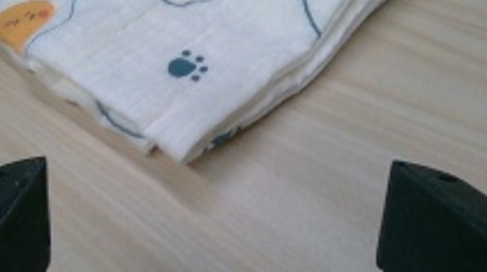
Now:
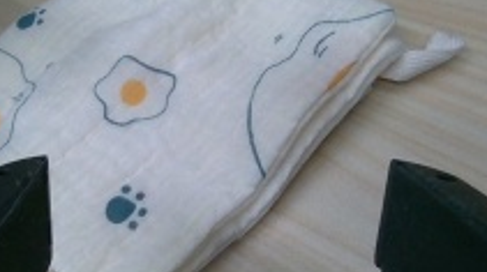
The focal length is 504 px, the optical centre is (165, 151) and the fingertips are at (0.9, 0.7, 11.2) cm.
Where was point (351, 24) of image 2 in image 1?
out of view
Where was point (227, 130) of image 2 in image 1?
[281, 4]
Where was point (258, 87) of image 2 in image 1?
out of view
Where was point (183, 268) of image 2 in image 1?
[245, 110]
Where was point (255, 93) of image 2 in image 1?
out of view
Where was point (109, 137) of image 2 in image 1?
[168, 14]
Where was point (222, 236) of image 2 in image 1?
[281, 87]
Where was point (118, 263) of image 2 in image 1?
[183, 106]
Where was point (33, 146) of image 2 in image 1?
[94, 21]
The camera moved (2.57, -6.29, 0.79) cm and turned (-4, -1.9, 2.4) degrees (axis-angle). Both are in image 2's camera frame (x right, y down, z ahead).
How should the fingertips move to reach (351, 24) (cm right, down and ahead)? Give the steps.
Same point in image 1: out of view, so can't triangulate
Depth by eye ~ 17.3 cm
Right of the camera = (x - centre x) * depth / focal length = (351 - 165) * 17.3 / 504 = 6.4 cm
Down from the camera = (y - centre y) * depth / focal length = (24 - 151) * 17.3 / 504 = -4.4 cm
From the fingertips = (right, down, depth) - fingertips = (6.4, -4.4, 17.3) - (0.9, 0.7, 11.2) = (5.5, -5.1, 6.1) cm
Between the fingers? no
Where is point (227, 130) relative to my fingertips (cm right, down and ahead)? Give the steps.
Same point in image 1: (281, 4)
Lens distortion: small
Corrected for the turn = (281, 4) rotated by (4, 1.9, -2.4) degrees = (294, -42)
Shift in y = -42 - 130 = -172 px
Pixels from centre = -42 - 151 = -193 px
Depth = (focal length * move down - pixels from centre * move ahead) / shift = (504 * (-6.29) - (-193) * 0.79) / (-172) = (-3170.16 - (-152.47)) / (-172) = -3017.69 / (-172) = 17.5 cm
Right of the camera = (x - centre x) * depth / focal length = (227 - 165) * 17.5 / 504 = 2.2 cm
Down from the camera = (y - centre y) * depth / focal length = (130 - 151) * 17.5 / 504 = -0.7 cm
From the fingertips = (right, down, depth) - fingertips = (2.2, -0.7, 17.5) - (0.9, 0.7, 11.2) = (1.3, -1.4, 6.3) cm
Between the fingers? no
